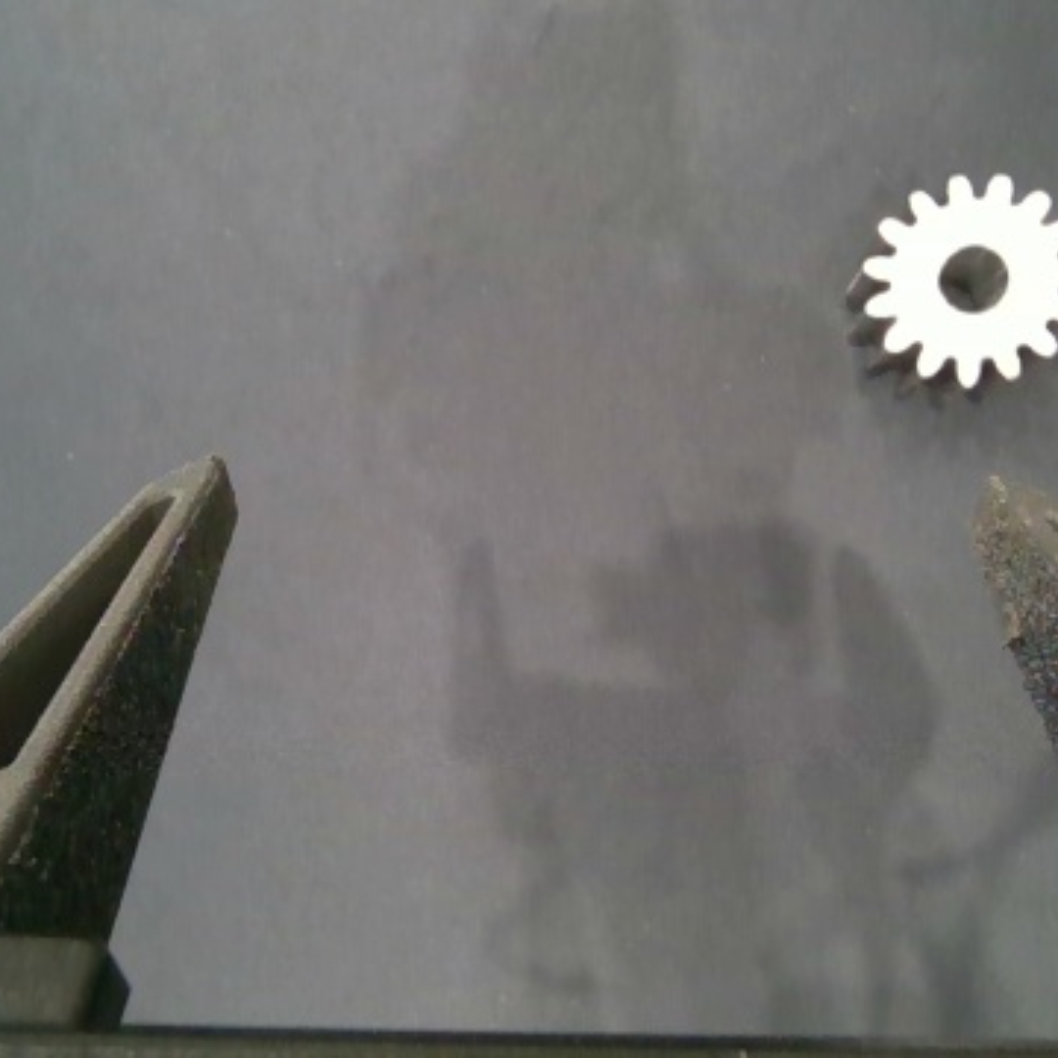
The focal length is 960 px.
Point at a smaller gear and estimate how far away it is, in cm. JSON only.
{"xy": [965, 298], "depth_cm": 25.0}
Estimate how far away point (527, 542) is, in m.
0.279
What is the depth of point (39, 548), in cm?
30.5
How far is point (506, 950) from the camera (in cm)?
28.2
